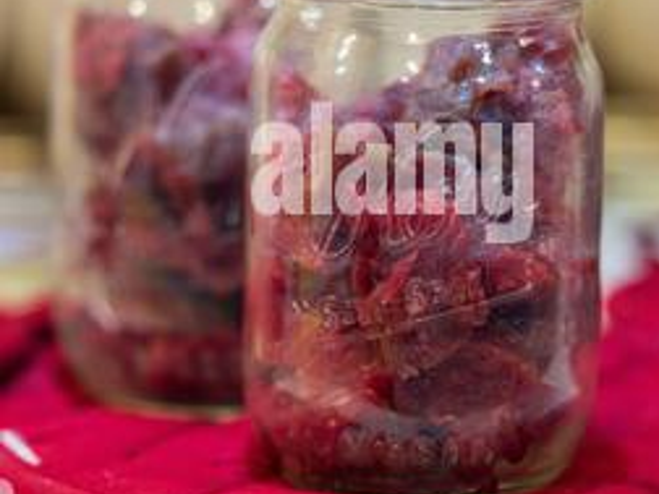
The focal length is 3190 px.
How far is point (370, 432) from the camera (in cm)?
70.2
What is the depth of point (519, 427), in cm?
70.8
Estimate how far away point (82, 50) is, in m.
0.781
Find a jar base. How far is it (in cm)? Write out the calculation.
Location: (506, 490)
Endpoints: (288, 484), (571, 461)
Span in the image = √((571 - 288)² + (484 - 461)²) = 284 px
Physical span ≈ 6.4 cm
Depth = focal length · physical span / span in the image = 3190 · 6.4 / 284 = 71.9 cm
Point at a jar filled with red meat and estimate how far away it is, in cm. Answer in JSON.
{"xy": [424, 192], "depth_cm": 69.3}
